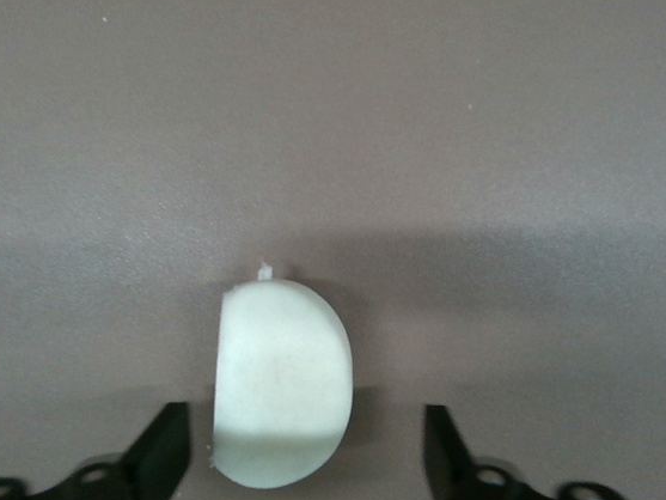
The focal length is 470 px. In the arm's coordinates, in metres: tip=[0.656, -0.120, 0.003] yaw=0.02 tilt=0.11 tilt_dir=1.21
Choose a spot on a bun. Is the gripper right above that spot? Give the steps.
Bun: at (282, 382)
Spot straight below the gripper: (305, 437)
Gap right in the picture ≈ -0.005 m
Gap up in the picture ≈ 0.026 m
Picture right, in the arm's axes = (cos(yaw), sin(yaw)) = (cos(0.02), sin(0.02)) = (1.000, 0.020)
Picture up, in the arm's axes = (-sin(yaw), cos(yaw)) = (-0.020, 1.000)
Move = gap right · picture right + gap up · picture up = -0.005 · (1.000, 0.020) + 0.026 · (-0.020, 1.000) = (-0.006, 0.026) m
New position = tip + move = (0.656, -0.120) + (-0.006, 0.026) = (0.650, -0.094) m
Distance to move = √((-0.006)² + 0.026²) = 0.027 m
Lined up (within 0.02 m)? 0.027 ≥ 0.02, so no
